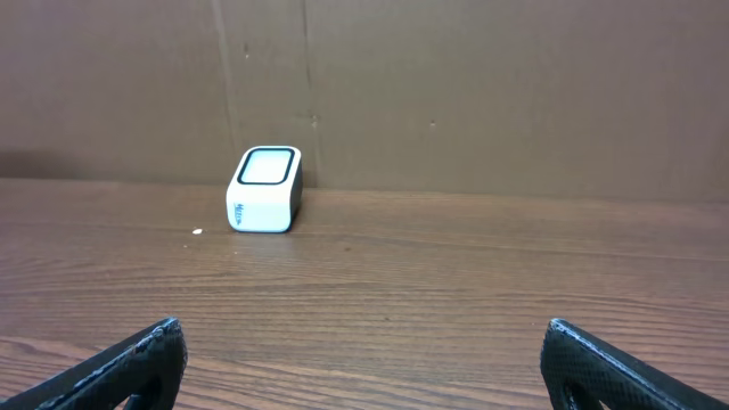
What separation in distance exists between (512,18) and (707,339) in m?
0.433

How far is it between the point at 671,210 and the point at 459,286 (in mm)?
402

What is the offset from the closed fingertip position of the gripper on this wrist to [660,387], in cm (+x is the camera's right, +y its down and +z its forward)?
(5.0, -0.4, -3.4)

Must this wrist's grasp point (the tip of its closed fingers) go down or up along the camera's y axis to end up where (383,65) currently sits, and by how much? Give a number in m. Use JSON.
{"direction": "up", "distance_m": 0.245}

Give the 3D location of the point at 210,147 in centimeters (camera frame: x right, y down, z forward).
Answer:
(-27.1, -10.1, 66.2)

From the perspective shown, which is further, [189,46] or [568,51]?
[189,46]

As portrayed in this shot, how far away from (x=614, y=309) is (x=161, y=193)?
27.02 inches

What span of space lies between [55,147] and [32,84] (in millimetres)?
118

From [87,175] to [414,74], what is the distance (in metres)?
0.668

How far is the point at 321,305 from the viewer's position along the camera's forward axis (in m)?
0.377

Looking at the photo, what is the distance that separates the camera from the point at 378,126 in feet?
1.974

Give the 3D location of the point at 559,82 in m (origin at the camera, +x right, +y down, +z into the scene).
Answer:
(0.289, -0.176, 0.534)

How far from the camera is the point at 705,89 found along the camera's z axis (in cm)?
51.0

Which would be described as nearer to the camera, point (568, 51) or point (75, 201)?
point (568, 51)

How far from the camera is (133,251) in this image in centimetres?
47.8

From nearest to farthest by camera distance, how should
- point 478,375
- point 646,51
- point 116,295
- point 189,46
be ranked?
point 478,375, point 116,295, point 646,51, point 189,46

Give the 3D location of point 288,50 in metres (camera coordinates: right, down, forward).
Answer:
(-0.113, -0.238, 0.572)

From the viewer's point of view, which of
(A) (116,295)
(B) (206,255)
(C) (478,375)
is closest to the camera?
(C) (478,375)

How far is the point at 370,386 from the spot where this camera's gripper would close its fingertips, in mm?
224

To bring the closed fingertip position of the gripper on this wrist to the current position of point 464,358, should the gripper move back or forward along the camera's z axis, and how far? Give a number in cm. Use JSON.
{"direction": "forward", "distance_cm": 21.9}

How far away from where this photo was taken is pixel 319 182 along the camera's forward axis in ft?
2.158

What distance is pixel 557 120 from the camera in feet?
1.824

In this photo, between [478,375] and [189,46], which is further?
[189,46]

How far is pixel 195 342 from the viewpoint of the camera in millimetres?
335

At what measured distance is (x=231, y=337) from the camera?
34.0 centimetres

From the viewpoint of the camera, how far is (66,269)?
44.3cm

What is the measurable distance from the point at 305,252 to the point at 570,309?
301 mm
